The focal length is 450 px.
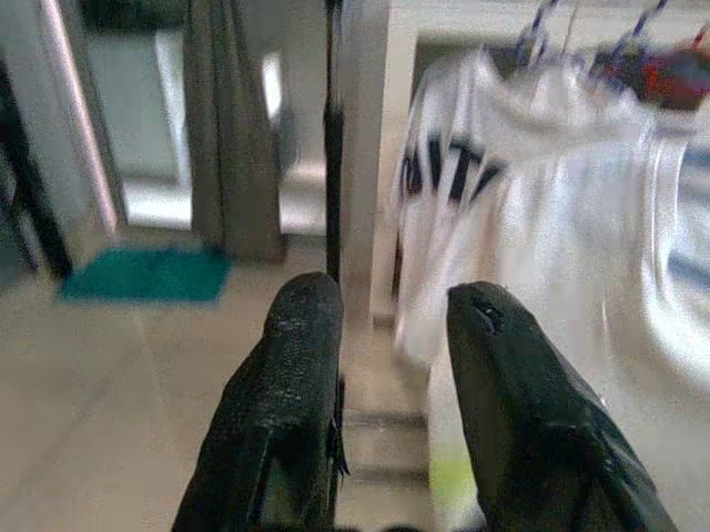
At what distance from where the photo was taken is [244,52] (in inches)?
46.98

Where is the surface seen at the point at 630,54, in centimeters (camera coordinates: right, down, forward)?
(34.7, -27.2, 57.1)

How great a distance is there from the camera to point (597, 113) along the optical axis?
523 mm

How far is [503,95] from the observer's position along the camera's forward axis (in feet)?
2.001

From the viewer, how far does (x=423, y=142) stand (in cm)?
73.2

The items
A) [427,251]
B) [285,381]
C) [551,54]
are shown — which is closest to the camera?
[285,381]

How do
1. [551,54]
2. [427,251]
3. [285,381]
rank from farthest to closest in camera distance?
[427,251] → [551,54] → [285,381]

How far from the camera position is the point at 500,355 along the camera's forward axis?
0.072 metres

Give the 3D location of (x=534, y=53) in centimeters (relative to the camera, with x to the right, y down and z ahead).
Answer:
(22.7, -27.8, 58.0)

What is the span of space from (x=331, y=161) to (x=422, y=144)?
0.550ft

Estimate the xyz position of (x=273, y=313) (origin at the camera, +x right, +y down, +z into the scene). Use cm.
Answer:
(-1.5, 0.8, 8.0)

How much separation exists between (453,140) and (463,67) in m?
0.104

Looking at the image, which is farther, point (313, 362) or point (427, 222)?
point (427, 222)

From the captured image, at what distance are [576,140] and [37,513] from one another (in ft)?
3.650

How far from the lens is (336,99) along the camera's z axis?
0.613 metres

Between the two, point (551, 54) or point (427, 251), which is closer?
point (551, 54)

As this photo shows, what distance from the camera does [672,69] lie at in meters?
0.544

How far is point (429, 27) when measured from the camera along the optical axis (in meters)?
0.902

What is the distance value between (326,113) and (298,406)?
0.613m

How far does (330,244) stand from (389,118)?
405 millimetres

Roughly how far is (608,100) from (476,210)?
224 mm

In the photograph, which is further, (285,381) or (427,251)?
(427,251)

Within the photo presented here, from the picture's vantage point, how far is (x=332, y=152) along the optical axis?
0.653 m
